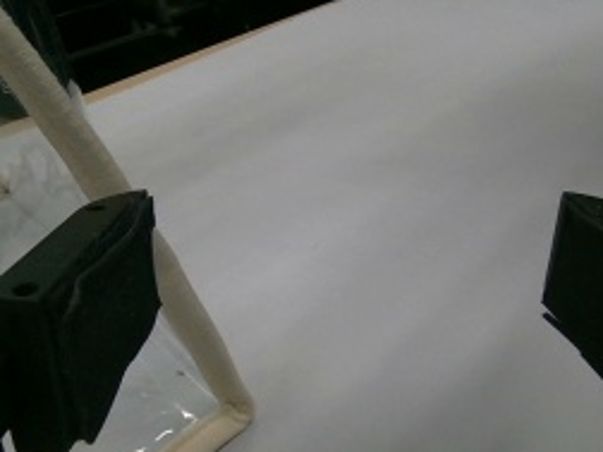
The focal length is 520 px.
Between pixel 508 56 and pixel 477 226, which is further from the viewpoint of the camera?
pixel 508 56

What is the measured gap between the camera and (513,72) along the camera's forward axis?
38.0 cm

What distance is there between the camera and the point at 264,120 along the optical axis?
36.3 centimetres

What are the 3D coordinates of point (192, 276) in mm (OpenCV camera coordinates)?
(-49, 22, 235)

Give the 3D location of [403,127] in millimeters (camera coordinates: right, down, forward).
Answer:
(65, -62, 327)

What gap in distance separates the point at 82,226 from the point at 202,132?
284mm

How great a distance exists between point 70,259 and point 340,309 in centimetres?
14.1

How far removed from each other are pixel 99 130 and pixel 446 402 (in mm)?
323

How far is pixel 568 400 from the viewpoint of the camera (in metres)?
0.160

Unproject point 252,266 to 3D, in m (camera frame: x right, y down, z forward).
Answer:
(-0.022, 0.018, 0.234)

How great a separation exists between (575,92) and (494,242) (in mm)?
178

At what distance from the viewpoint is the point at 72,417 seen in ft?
0.240

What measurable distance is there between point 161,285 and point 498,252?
0.152m

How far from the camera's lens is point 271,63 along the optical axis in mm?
466

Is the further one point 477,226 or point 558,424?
point 477,226

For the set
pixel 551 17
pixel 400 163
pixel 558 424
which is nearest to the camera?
pixel 558 424

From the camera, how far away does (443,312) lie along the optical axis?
19.7cm

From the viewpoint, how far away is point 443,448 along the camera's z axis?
0.153 meters

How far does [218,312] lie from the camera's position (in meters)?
0.213

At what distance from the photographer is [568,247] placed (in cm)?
8.8

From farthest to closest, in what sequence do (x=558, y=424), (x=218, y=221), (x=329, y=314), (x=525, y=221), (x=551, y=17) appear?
(x=551, y=17) > (x=218, y=221) > (x=525, y=221) > (x=329, y=314) > (x=558, y=424)

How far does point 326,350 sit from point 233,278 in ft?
0.198
